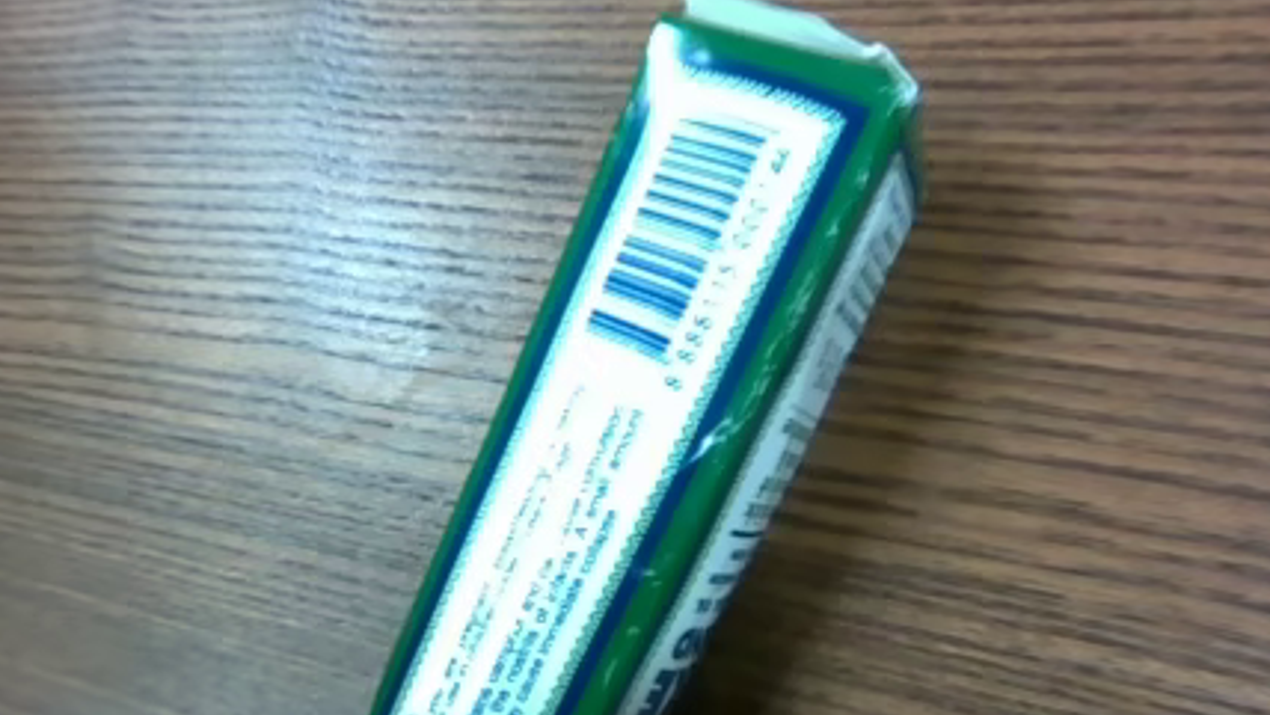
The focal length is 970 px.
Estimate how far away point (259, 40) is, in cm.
15.0
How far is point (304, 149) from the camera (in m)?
0.146
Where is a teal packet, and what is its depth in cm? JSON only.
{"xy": [749, 212], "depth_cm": 8.9}
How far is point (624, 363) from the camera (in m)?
0.093
